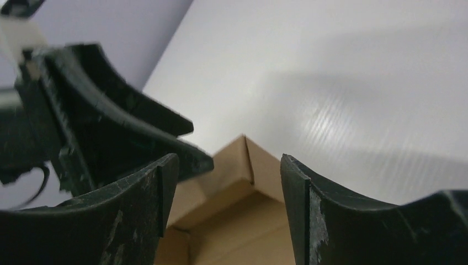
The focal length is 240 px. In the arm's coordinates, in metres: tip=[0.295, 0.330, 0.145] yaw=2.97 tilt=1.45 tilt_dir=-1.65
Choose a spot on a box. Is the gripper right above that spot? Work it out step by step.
Box: pixel (228, 230)
Spot straight below the gripper: (316, 205)
Gap right in the picture ≈ -0.112 m
Gap up in the picture ≈ -0.013 m
Picture right, in the arm's axes = (cos(yaw), sin(yaw)) = (cos(2.97), sin(2.97)) = (-0.985, 0.171)
Picture up, in the arm's axes = (-sin(yaw), cos(yaw)) = (-0.171, -0.985)
Move = gap right × picture right + gap up × picture up = -0.112 × (-0.985, 0.171) + (-0.013) × (-0.171, -0.985) = (0.113, -0.006) m
Goal = tip + move = (0.295, 0.330) + (0.113, -0.006) = (0.408, 0.324) m
Length of the move = √(0.113² + (-0.006)²) = 0.113 m
Lined up (within 0.02 m)? 0.113 ≥ 0.02, so no
